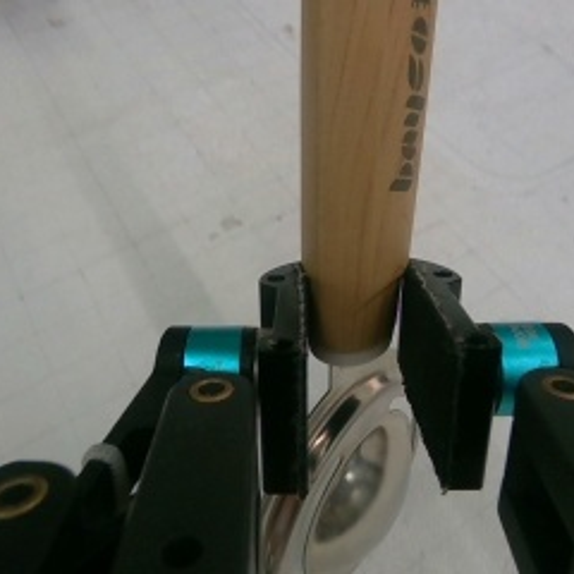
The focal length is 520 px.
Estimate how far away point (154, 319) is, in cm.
20.1
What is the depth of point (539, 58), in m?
0.288
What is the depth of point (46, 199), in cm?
23.2
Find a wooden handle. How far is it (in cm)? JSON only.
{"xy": [367, 37], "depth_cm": 8.1}
